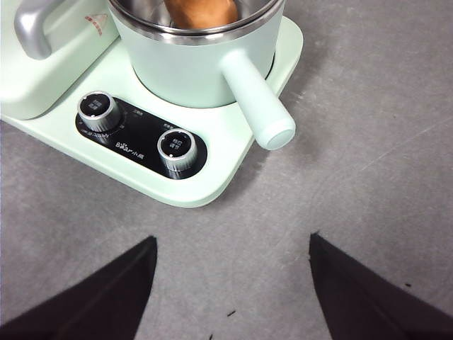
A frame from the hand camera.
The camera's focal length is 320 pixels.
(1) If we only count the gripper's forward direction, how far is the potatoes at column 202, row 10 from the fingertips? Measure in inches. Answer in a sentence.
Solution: The along-axis distance from the fingertips to the potatoes at column 202, row 10 works out to 7.8 inches.
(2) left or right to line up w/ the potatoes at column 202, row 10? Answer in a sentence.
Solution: With respect to the fingers, the potatoes at column 202, row 10 is located on the left.
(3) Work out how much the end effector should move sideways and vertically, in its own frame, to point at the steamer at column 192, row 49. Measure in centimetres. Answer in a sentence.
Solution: In the tool frame, pointing the fingers straight at the steamer at column 192, row 49 calls for a shift of 3.2 centimetres left and 6.8 centimetres up.
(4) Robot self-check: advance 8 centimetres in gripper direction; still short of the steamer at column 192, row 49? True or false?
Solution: true
